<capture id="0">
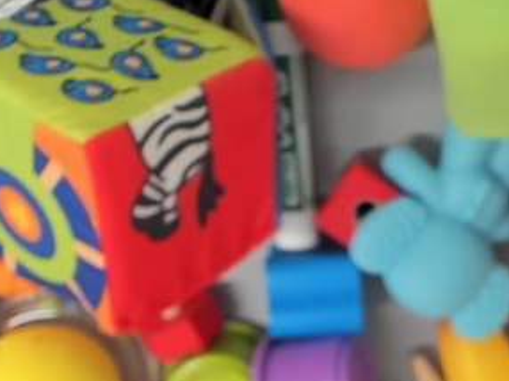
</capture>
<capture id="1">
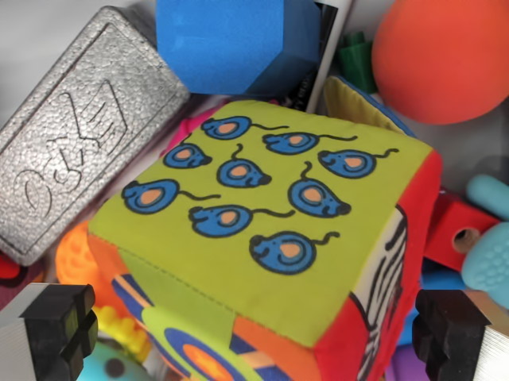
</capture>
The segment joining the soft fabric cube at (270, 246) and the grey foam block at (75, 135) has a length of 5 inches.
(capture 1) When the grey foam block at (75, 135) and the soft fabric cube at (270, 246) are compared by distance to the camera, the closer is the soft fabric cube.
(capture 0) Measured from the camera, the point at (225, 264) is 13 inches away.
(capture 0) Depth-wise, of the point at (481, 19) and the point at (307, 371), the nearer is the point at (481, 19).
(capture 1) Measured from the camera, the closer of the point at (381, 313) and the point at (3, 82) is the point at (381, 313).
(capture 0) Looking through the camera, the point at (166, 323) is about 15 inches away.
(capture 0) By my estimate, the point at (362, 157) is 15 inches from the camera.
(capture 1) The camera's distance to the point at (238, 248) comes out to 4 inches.
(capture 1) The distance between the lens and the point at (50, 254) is 9 inches.
